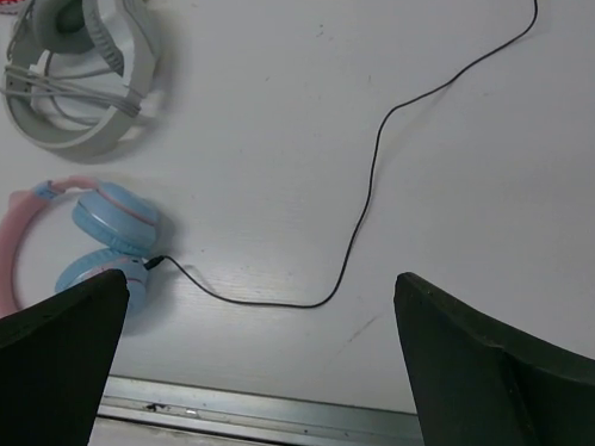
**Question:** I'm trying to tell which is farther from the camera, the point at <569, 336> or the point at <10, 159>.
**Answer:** The point at <10, 159>.

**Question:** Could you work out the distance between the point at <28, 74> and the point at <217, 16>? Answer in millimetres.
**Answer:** Roughly 247 mm in a straight line.

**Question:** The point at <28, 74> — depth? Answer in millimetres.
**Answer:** That's 563 mm.

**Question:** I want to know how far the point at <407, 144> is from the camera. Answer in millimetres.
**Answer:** It's about 490 mm away.

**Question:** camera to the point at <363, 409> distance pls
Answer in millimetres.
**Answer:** 431 mm or so.

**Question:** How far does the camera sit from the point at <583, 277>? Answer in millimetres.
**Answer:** It's 431 mm away.

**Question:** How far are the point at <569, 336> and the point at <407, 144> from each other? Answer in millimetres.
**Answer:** ~232 mm

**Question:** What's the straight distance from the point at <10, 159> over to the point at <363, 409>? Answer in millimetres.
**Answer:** I get 507 mm.

